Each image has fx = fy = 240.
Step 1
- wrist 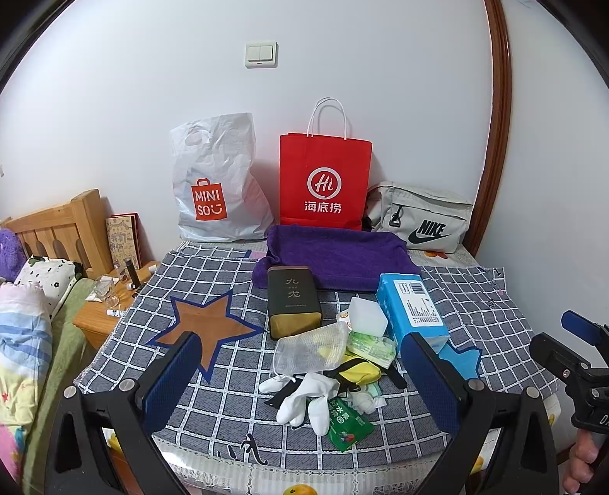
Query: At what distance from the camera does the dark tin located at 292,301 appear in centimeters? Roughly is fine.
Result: 35 cm
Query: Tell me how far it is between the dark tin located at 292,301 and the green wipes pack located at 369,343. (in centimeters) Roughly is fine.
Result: 13 cm
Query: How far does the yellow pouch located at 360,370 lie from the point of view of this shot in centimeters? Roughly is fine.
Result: 27 cm
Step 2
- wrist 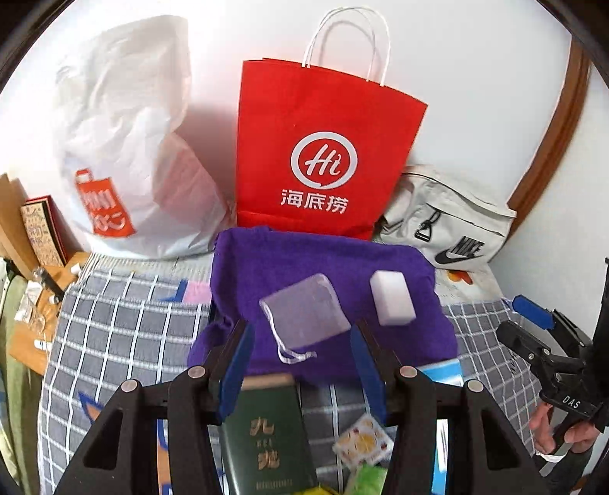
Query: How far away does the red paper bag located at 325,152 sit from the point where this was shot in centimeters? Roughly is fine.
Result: 28 cm
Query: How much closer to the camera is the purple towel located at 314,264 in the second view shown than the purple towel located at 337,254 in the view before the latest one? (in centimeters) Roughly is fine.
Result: 22 cm
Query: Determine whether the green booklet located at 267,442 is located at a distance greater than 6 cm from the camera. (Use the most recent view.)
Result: yes
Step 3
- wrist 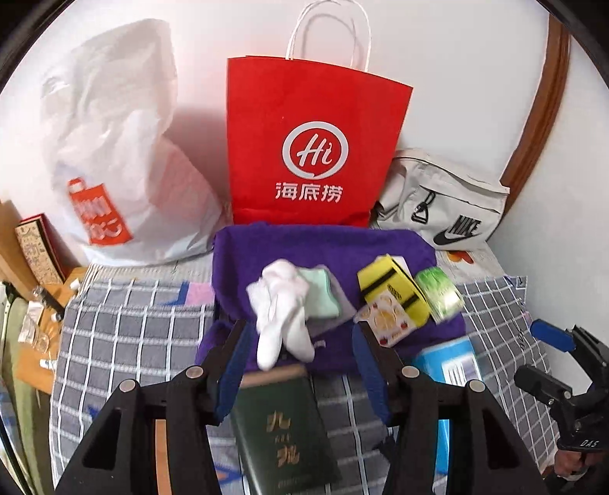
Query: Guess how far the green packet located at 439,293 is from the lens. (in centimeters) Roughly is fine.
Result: 29 cm
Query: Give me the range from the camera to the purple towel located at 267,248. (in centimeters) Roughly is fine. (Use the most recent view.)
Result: 35 cm
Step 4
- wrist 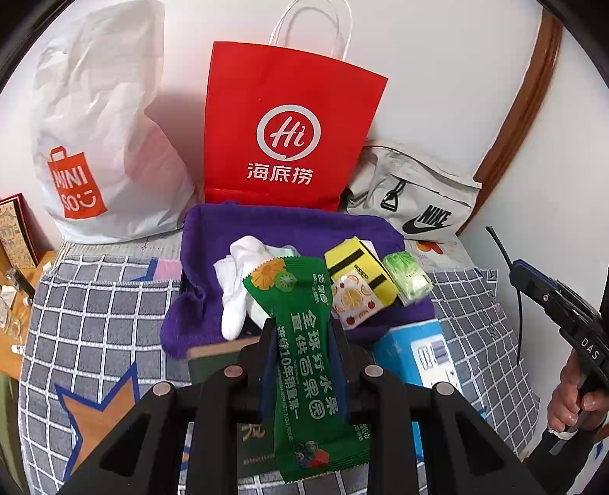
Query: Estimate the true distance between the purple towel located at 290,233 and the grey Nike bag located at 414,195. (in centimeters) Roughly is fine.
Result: 24 cm
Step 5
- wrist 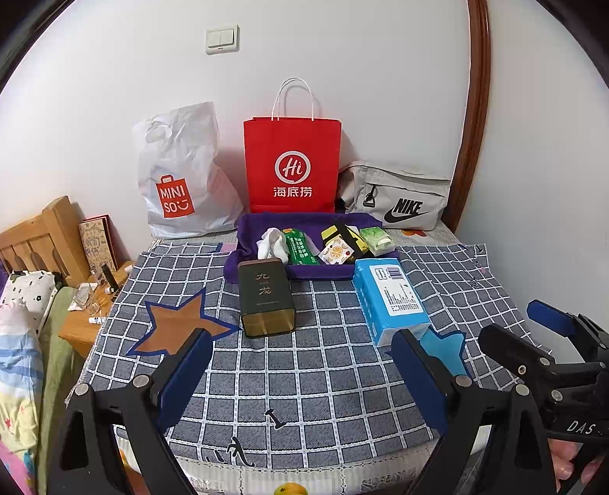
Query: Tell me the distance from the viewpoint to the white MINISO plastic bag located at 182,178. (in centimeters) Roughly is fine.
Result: 44 cm
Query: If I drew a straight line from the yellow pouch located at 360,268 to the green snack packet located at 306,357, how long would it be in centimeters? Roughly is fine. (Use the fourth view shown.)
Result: 22 cm
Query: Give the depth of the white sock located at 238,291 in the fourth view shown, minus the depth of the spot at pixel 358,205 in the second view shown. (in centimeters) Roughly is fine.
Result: -14 cm
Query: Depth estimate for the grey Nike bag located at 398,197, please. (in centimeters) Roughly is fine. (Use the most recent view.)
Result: 60 cm
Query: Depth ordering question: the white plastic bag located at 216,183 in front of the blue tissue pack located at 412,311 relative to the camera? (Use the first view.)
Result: no
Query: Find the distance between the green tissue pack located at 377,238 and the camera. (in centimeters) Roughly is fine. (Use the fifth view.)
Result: 50 cm
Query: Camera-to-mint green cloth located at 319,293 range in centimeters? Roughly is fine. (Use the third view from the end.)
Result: 30 cm
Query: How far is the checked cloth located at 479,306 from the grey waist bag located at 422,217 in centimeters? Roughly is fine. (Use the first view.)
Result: 29 cm
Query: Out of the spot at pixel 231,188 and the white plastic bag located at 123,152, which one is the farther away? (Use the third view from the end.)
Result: the spot at pixel 231,188
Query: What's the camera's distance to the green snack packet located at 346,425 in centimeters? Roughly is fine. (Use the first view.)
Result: 24 cm
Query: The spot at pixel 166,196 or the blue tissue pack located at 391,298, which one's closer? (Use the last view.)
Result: the blue tissue pack located at 391,298
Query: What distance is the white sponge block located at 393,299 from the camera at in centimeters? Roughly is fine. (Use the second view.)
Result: 32 cm
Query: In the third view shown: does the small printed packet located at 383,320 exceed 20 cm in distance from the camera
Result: yes
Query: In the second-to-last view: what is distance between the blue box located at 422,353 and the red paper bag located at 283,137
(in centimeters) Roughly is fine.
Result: 32 cm
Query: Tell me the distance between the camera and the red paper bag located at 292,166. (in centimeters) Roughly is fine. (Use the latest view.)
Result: 55 cm
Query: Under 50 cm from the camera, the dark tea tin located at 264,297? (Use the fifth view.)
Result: yes
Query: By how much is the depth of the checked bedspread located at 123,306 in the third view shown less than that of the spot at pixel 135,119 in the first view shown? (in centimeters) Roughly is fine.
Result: 31 cm
